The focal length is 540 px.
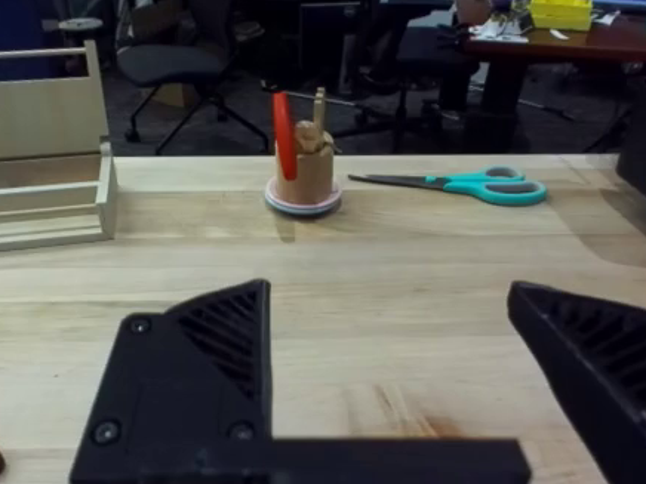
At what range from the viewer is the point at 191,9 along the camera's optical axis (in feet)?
8.297

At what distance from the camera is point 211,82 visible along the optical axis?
232.7cm

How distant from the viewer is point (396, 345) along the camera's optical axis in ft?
1.353

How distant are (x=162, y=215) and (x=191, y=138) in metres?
2.369

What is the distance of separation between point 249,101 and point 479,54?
193.5 cm

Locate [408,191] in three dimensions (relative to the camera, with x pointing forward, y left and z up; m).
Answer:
(0.609, -0.093, 0.056)

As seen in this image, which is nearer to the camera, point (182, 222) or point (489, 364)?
point (489, 364)

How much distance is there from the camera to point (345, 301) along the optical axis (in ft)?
1.479

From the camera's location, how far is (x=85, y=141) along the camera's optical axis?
55.2 centimetres

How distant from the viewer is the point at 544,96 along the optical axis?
354.5 centimetres

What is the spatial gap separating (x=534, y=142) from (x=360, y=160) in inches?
99.83

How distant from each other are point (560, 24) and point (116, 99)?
8.126ft

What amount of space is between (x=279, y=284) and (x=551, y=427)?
225mm

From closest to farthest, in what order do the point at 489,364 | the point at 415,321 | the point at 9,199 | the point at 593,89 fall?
the point at 489,364
the point at 415,321
the point at 9,199
the point at 593,89

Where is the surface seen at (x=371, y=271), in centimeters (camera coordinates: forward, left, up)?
(48.5, -4.2, -2.6)

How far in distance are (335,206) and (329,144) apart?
0.233 feet

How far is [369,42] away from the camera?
2.253m

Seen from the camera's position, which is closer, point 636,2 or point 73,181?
point 73,181

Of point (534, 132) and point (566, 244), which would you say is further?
point (534, 132)

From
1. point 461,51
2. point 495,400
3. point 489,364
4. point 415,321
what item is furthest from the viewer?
point 461,51

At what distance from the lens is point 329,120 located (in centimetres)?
307.9

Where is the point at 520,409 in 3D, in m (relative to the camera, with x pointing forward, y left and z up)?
(0.371, -0.130, -0.111)

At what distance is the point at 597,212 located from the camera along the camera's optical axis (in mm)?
592
